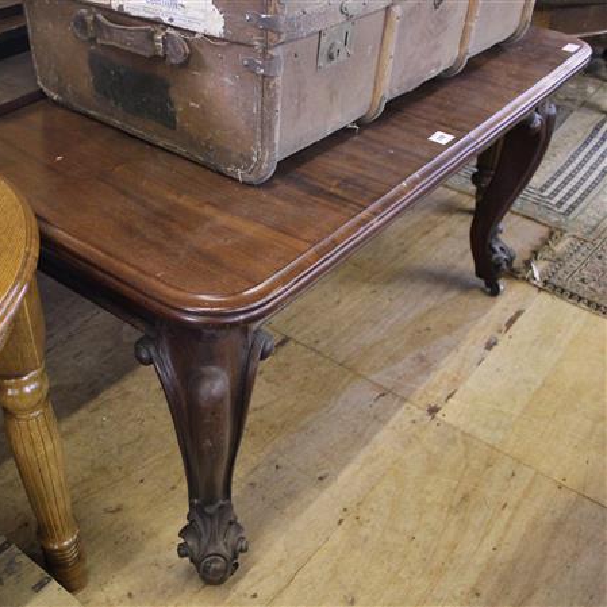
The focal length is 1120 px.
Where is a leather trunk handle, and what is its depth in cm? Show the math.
Location: (131, 37)
Edges: (72, 22), (189, 52)
Span in pixels = sqrt((189 - 72)^2 + (52 - 22)^2) = 121 px
True span ≈ 23.0 cm
Depth = focal length * true span / span in pixels = 1120 * 23.0 / 121 = 212.9 cm
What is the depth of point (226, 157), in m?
2.147
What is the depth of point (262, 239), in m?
2.024
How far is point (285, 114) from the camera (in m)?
2.097
